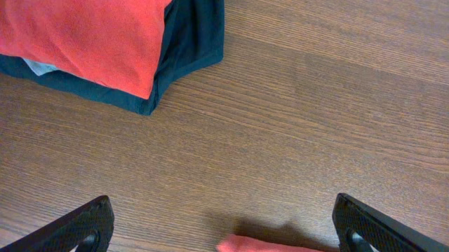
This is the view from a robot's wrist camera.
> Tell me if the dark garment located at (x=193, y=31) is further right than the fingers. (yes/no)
no
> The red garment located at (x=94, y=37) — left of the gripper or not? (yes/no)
yes
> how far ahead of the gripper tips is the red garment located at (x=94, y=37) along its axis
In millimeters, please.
101 millimeters
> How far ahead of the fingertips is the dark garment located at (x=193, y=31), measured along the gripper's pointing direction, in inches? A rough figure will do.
8 inches
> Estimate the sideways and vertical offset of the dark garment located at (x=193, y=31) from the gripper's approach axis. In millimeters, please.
35 millimeters left and 56 millimeters up
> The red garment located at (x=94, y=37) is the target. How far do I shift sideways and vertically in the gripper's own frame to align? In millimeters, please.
92 millimeters left and 59 millimeters up
